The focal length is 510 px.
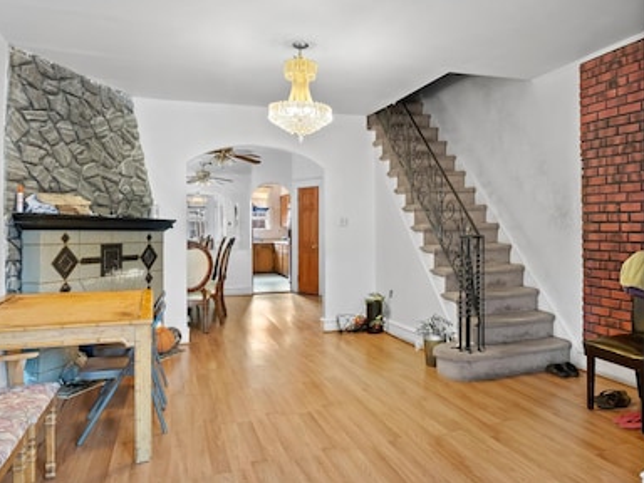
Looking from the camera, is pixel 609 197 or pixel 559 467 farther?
pixel 609 197

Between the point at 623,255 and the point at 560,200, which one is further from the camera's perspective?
the point at 560,200

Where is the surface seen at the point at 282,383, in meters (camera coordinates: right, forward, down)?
(-0.30, 4.23, 1.16)

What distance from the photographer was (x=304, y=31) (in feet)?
12.0

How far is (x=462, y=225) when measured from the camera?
5.16 metres

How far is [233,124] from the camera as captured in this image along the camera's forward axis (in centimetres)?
596

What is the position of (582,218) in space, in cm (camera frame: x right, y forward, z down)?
(228, 415, -20)

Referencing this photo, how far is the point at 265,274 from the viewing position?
14.2 meters

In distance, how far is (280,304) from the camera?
340 inches

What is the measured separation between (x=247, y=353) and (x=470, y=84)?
13.1 feet

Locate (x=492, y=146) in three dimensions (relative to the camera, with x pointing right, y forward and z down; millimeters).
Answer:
(1937, 5504, -1073)

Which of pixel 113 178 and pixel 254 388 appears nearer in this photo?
pixel 254 388

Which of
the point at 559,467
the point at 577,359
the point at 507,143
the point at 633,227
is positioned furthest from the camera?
the point at 507,143

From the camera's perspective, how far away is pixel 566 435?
9.58 ft

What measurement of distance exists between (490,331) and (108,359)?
305 centimetres

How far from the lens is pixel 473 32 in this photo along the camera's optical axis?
3600 millimetres

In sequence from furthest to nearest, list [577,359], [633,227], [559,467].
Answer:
[577,359], [633,227], [559,467]

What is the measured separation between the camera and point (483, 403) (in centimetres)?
354

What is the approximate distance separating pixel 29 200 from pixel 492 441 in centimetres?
375

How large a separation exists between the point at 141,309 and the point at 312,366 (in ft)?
6.45

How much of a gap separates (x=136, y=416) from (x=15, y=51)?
307cm

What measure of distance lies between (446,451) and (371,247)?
3842mm

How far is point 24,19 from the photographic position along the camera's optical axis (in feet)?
12.0
